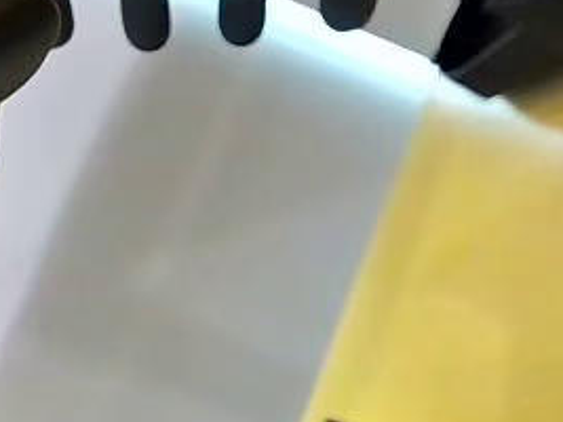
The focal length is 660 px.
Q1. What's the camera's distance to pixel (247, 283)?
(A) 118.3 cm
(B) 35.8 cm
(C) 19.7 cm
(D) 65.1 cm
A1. (D) 65.1 cm

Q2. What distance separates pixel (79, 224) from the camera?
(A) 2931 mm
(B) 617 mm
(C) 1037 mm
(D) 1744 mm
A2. (B) 617 mm

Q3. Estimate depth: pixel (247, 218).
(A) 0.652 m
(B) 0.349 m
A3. (A) 0.652 m

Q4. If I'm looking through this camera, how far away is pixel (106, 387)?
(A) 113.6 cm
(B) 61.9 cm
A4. (B) 61.9 cm

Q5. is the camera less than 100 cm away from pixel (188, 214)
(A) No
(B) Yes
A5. (B) Yes

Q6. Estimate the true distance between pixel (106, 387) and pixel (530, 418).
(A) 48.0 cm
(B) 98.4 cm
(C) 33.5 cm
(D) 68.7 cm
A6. (A) 48.0 cm

